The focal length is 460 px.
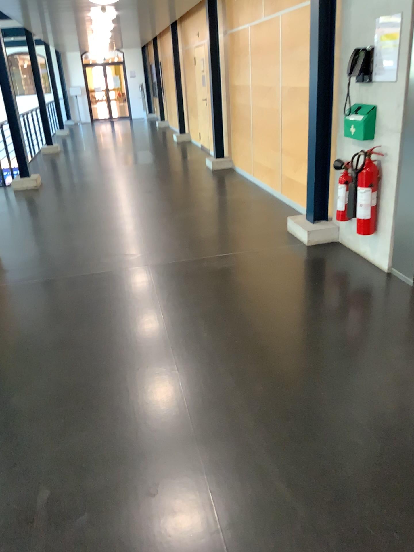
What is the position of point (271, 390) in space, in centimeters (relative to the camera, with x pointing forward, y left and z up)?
(236, -34, -62)

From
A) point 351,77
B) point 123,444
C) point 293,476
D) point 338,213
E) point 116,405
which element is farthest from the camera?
point 338,213

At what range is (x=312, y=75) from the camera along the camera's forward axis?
4066 mm

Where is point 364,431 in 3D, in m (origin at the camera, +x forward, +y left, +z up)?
(2.05, -0.70, -0.72)

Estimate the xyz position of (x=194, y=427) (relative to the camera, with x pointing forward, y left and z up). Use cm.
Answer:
(214, 6, -73)

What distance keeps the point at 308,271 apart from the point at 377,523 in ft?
7.45

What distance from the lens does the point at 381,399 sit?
2.23 metres

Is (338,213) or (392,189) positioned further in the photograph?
(338,213)

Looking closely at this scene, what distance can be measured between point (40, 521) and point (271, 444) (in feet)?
3.18

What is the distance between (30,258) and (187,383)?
8.41 feet

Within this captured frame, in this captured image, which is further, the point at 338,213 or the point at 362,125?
the point at 338,213

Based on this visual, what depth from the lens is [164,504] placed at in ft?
5.78

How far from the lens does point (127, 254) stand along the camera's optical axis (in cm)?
430

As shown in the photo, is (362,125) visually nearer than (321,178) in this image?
Yes

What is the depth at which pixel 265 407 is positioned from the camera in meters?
2.23

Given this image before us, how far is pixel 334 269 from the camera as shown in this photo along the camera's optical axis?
3709 millimetres

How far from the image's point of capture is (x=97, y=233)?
4918mm

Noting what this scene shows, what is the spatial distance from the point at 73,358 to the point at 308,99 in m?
3.16

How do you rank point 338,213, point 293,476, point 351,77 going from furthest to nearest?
point 338,213, point 351,77, point 293,476

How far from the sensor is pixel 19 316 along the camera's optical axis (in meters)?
3.27

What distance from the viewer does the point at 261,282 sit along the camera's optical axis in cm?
357

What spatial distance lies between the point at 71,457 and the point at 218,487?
0.67 meters

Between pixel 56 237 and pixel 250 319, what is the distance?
2.70 metres
